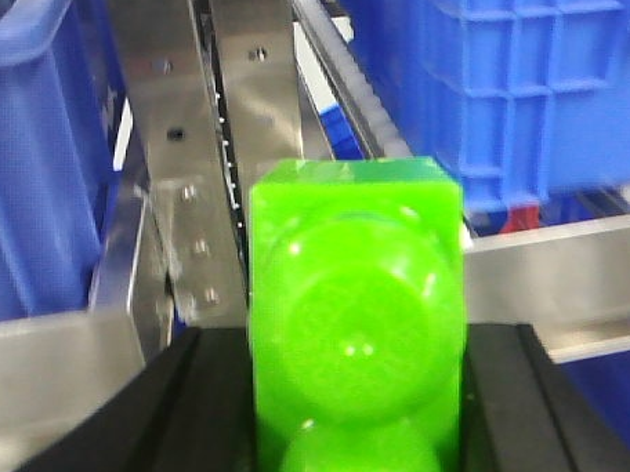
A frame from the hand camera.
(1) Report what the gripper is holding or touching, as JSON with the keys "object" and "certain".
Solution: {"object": "possibly a bright green boxy object, which may instead be part of the gripper", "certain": false}
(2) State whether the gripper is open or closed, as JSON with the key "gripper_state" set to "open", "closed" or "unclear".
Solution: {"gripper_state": "unclear"}
(3) Give me the depth of the point at (355, 291). No need to be exact.
Solution: 93mm.
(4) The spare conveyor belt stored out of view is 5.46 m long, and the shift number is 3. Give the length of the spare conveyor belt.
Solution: The spare conveyor belt is 5.46 m long.
(5) If you measured from the camera, would the big blue bin at (583, 29) or point (286, 129) be closer?
Solution: The big blue bin at (583, 29).
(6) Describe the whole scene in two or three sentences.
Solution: A bright green, boxy object with a rounded front fills the lower middle of the view, with dark parts on either side of it. Behind it are silvery metal rails and beams, with large blue plastic containers on the left and right.
